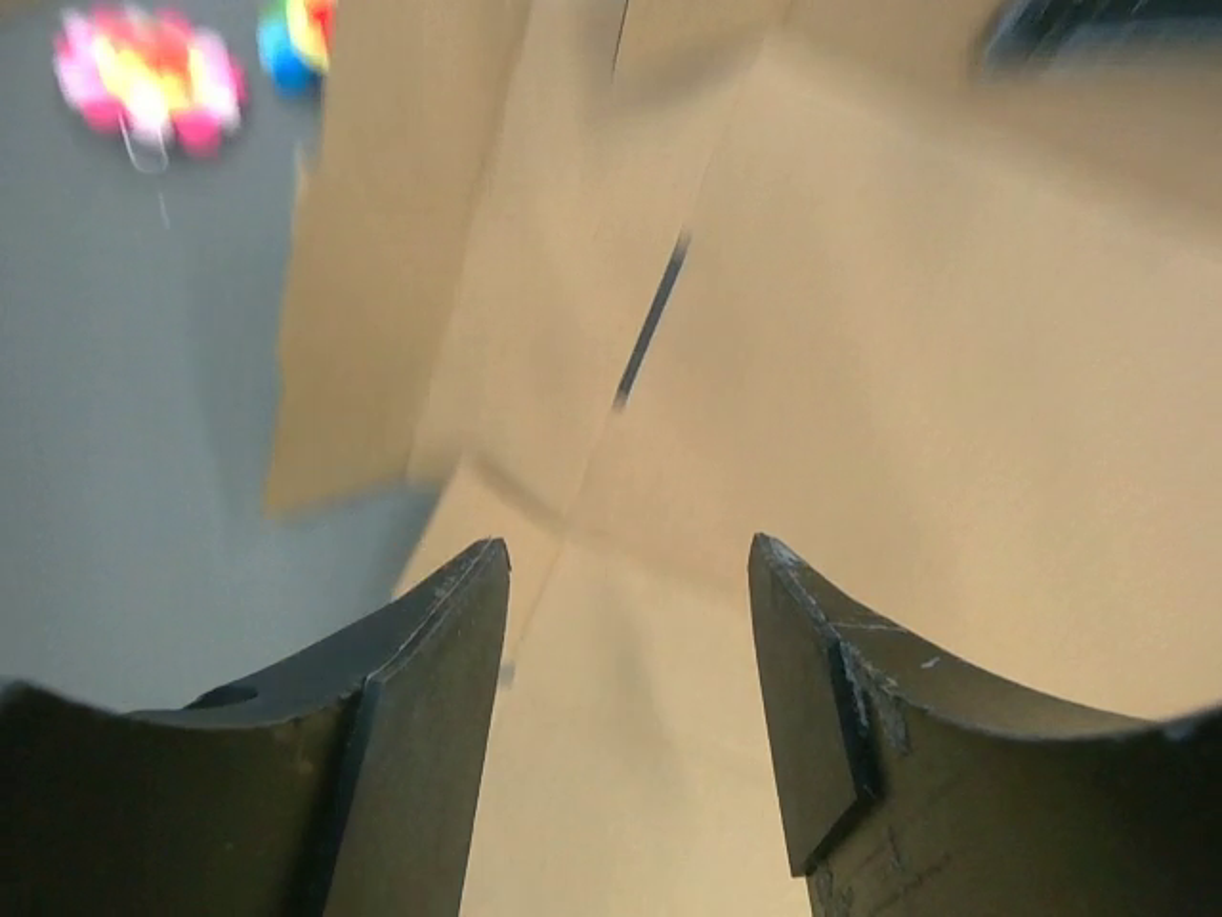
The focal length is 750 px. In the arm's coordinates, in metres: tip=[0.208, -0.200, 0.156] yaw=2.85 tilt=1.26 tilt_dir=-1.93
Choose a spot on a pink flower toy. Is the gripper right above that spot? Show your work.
Pink flower toy: pixel (155, 81)
Where the gripper would land: (548, 649)
Error right in the image: about -0.177 m
Error up in the image: about 0.221 m
Image right, in the arm's axes = (cos(yaw), sin(yaw)) = (cos(2.85), sin(2.85)) = (-0.958, 0.287)
Image up, in the arm's axes = (-sin(yaw), cos(yaw)) = (-0.287, -0.958)
Move = error right * image right + error up * image up = -0.177 * (-0.958, 0.287) + 0.221 * (-0.287, -0.958) = (0.106, -0.263) m
Target = tip + move = (0.208, -0.200) + (0.106, -0.263) = (0.314, -0.463) m
Length of the move = sqrt(0.106^2 + (-0.263)^2) = 0.284 m
Lined up (within 0.02 m)? 0.284 >= 0.02, so no
